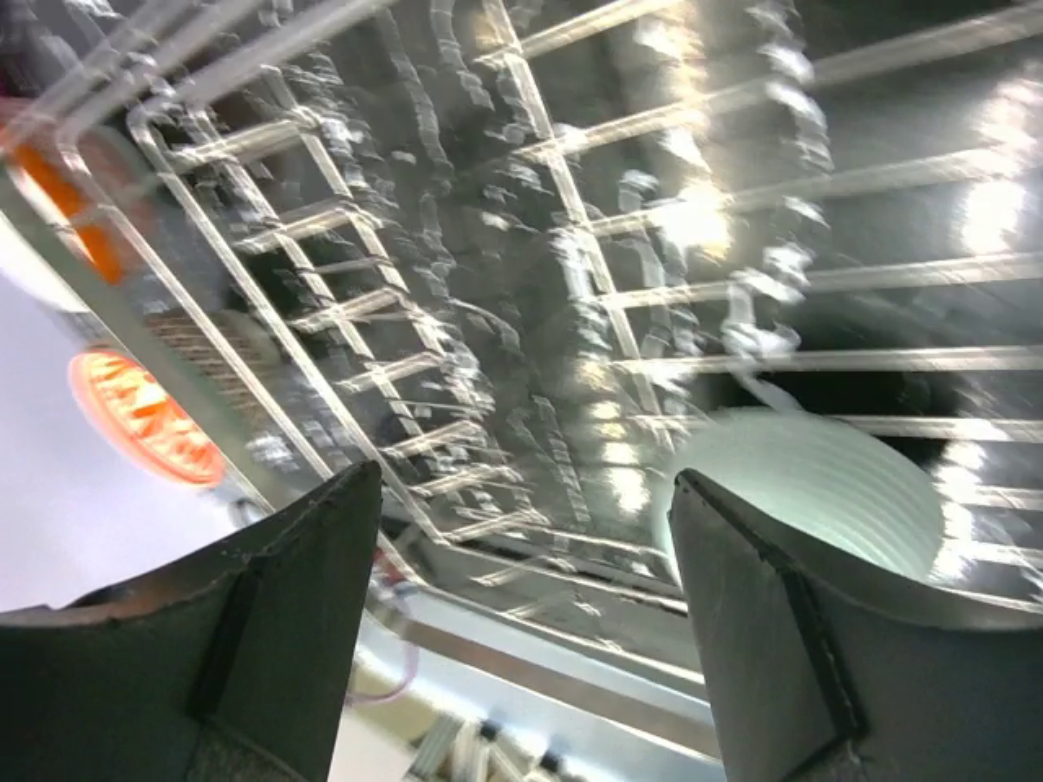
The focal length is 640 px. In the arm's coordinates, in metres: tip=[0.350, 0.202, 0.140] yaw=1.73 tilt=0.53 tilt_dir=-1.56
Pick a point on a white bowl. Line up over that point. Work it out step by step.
White bowl: pixel (817, 473)
Where the gripper would land: (704, 223)
Error right in the picture ≈ 0.065 m
Error up in the picture ≈ -0.056 m
Picture right, in the arm's axes = (cos(yaw), sin(yaw)) = (cos(1.73), sin(1.73)) = (-0.159, 0.987)
Picture up, in the arm's axes = (-sin(yaw), cos(yaw)) = (-0.987, -0.159)
Move = error right × picture right + error up × picture up = 0.065 × (-0.159, 0.987) + (-0.056) × (-0.987, -0.159) = (0.045, 0.073) m
Target = tip + move = (0.350, 0.202) + (0.045, 0.073) = (0.395, 0.275) m
Length of the move = √(0.045² + 0.073²) = 0.086 m
Lined up to begin with (within 0.02 m)? 0.086 ≥ 0.02, so no
